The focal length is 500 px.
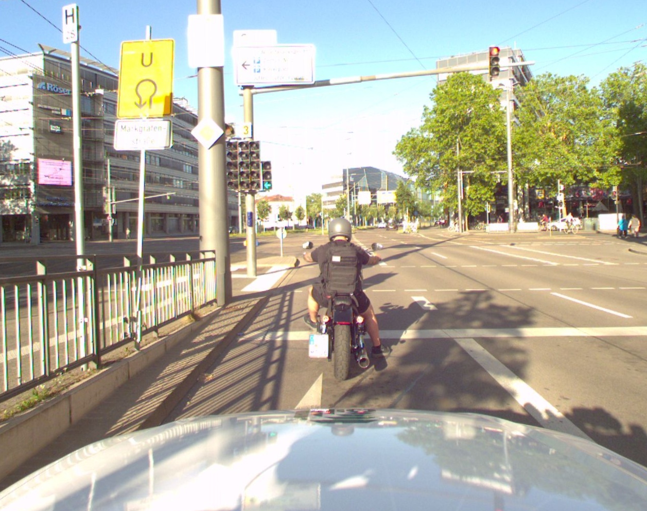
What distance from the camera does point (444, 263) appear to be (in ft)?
58.8

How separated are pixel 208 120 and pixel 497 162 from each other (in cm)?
6061

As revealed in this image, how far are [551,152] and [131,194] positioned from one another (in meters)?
60.8

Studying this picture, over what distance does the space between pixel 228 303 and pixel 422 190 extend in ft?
202

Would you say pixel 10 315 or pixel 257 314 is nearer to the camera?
pixel 10 315

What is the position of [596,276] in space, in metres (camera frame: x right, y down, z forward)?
(7.34, 0.52, 13.36)

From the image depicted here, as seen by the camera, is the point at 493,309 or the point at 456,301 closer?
the point at 493,309

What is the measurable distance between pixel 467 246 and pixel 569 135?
4090 centimetres

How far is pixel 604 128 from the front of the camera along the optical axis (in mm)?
58526

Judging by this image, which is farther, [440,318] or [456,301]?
[456,301]

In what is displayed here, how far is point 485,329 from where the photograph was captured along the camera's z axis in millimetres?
7091

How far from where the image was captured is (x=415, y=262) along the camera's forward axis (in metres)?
18.5

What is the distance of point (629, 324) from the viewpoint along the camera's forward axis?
7.21 metres

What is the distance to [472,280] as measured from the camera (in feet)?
41.6

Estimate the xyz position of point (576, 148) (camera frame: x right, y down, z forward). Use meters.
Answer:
(30.77, -12.82, 59.32)

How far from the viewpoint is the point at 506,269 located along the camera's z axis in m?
15.4

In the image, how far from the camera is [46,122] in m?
65.5

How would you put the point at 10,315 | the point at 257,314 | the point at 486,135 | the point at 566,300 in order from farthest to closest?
the point at 486,135 > the point at 566,300 > the point at 257,314 > the point at 10,315

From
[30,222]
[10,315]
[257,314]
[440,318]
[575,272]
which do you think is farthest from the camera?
[30,222]

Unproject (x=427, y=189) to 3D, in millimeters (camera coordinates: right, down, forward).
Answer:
(15358, -9630, 72641)

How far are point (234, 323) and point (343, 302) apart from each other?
2.57m

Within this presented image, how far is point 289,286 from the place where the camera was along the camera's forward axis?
11960 millimetres

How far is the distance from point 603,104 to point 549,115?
22.8ft
